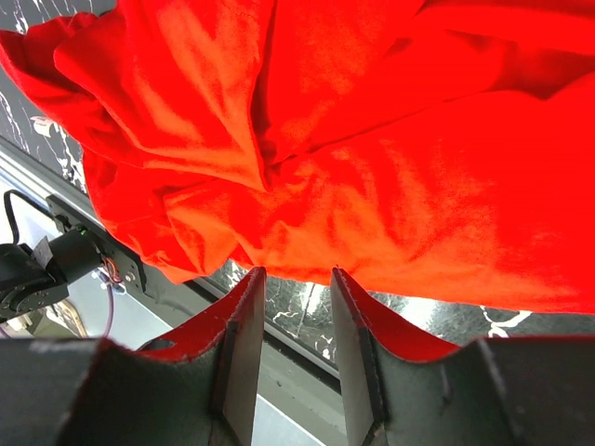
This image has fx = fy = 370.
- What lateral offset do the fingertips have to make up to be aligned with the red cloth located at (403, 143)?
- 2.2 in to the right
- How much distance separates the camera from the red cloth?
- 7.5 in
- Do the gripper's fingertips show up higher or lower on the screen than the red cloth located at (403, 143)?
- lower
